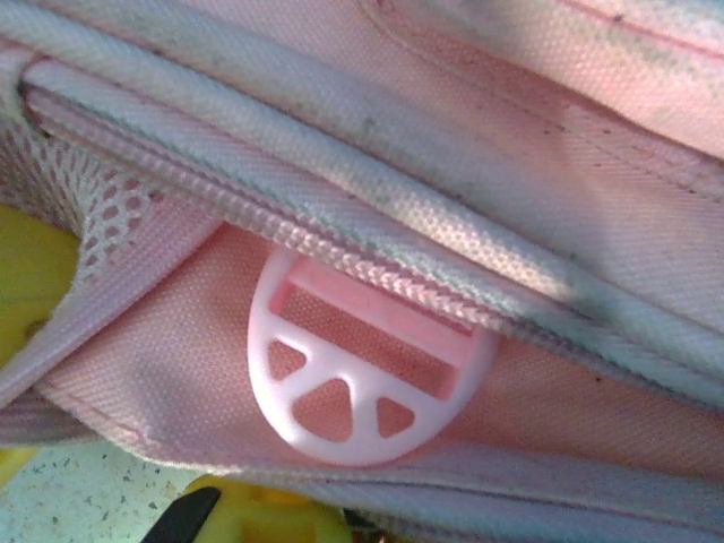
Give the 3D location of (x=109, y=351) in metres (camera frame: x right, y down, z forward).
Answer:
(-0.043, 0.013, 0.075)

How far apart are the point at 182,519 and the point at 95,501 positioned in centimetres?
10.0

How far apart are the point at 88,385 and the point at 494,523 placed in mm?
66

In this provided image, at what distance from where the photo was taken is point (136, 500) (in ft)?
0.424

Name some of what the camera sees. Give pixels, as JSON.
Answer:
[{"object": "pale pink plastic buckle", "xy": [362, 372]}]

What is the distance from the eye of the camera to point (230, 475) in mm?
67

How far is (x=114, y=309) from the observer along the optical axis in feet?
0.241

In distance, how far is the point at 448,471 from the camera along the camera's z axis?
69 millimetres

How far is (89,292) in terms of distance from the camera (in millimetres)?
72

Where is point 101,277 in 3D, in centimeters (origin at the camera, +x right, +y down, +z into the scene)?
(-4.5, 0.0, 7.5)

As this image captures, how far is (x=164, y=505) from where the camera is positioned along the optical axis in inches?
5.04

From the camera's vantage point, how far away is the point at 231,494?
2.44 inches

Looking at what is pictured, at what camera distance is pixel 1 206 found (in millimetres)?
102
